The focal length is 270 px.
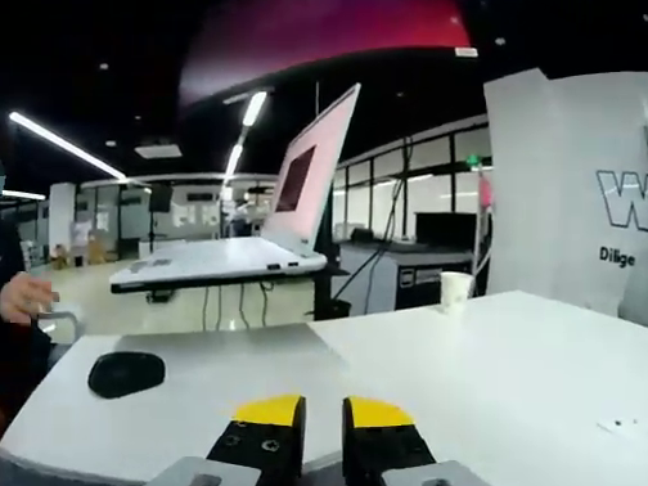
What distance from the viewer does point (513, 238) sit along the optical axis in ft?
6.72

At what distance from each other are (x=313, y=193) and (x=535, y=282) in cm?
240.6

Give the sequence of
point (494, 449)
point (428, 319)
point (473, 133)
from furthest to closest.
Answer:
point (473, 133) > point (428, 319) > point (494, 449)

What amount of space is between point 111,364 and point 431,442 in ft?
1.08

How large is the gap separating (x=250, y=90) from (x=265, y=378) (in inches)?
18.76

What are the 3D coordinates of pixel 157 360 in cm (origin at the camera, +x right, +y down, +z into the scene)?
(-19.1, 13.0, 24.7)

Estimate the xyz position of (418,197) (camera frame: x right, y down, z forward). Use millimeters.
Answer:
(1462, -731, 4028)

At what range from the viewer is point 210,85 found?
46.3 cm

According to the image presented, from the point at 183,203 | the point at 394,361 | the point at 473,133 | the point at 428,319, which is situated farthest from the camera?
the point at 183,203

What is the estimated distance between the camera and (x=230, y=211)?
487.2 cm

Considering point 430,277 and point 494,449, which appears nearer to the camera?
point 494,449

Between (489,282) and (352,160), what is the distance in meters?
3.78

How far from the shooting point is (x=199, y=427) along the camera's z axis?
0.586 ft

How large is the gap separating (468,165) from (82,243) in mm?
7156

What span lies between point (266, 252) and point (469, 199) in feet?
11.37

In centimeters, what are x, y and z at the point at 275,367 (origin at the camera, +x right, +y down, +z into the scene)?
(-5.9, 15.3, 30.8)

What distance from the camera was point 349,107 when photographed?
34.1 centimetres

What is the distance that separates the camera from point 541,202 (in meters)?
1.81

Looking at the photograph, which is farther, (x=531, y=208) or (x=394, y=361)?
(x=531, y=208)

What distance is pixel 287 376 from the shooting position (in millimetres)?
287

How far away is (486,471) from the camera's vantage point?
0.405 feet

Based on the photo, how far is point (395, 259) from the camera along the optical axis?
206.2 centimetres

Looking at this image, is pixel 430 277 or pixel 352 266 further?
pixel 352 266
